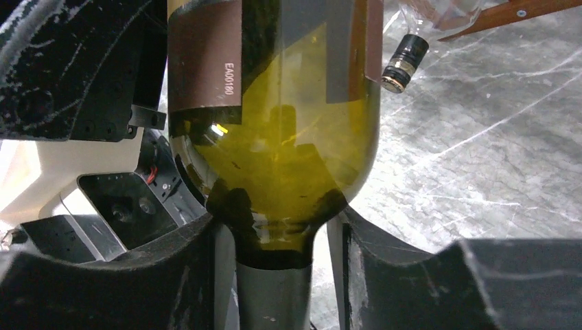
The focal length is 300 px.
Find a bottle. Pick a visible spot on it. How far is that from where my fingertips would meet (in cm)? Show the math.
Where the fingertips would meet: pixel (284, 201), depth: about 14.9 cm
Bottle: pixel (273, 80), depth: about 8.3 cm
Forward = object depth - fingertip depth = 8.3 - 14.9 = -6.6 cm
Right of the fingertips: about -0.1 cm
Down from the fingertips: about -4.2 cm
Distance = sqrt(forward^2 + right^2 + down^2) = sqrt((-6.6)^2 + (-0.1)^2 + (-4.2)^2) = 7.8 cm
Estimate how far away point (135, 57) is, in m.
0.112
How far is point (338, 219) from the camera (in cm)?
10.8
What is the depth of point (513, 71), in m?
0.332
